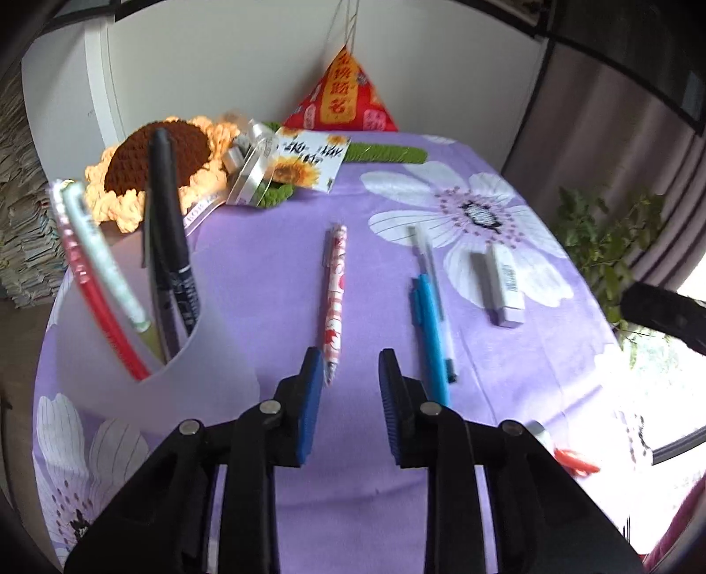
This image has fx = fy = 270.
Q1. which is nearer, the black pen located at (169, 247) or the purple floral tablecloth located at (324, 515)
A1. black pen

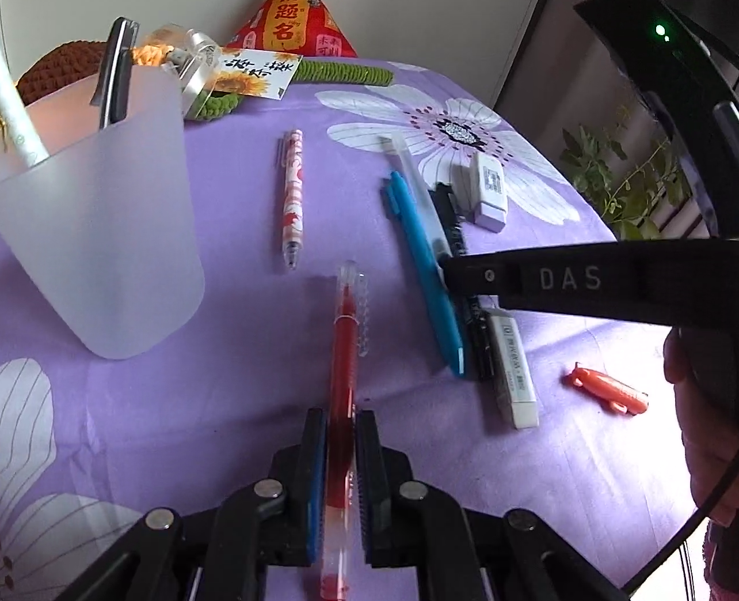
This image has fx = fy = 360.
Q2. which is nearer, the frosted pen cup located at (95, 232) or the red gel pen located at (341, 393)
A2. frosted pen cup

